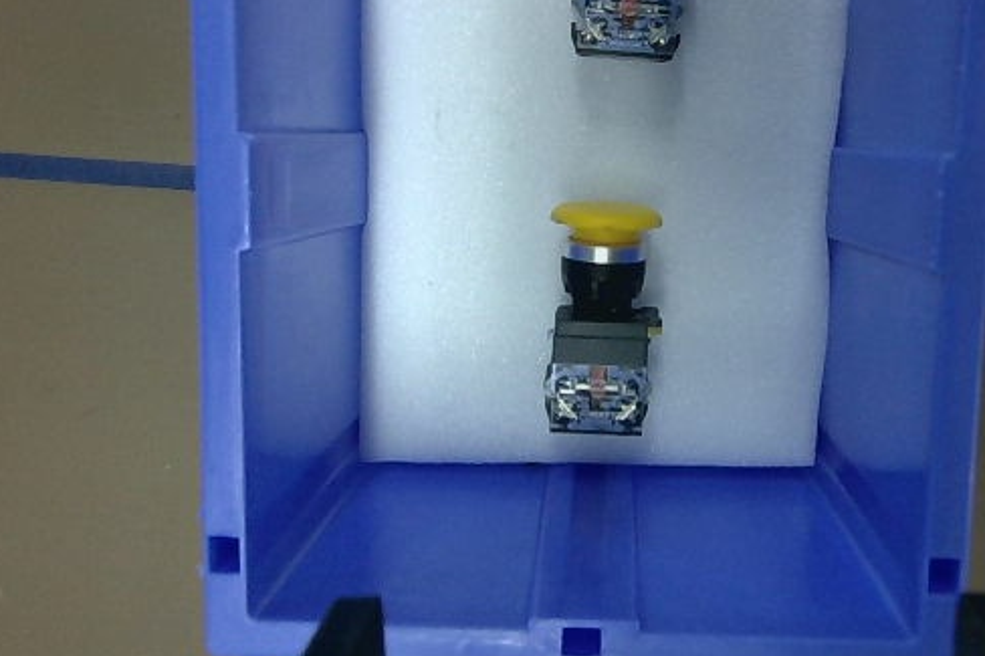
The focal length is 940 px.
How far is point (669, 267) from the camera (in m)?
0.345
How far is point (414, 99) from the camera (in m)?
0.337
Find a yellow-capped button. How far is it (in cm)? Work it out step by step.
Location: (602, 223)
Opposite edges: (560, 224), (661, 224)
Apparent size = 661 − 560 = 101 px
Real size ≈ 3.4 cm
Depth = focal length × real size ÷ apparent size = 940 × 3.4 ÷ 101 = 31.6 cm
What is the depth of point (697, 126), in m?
0.338
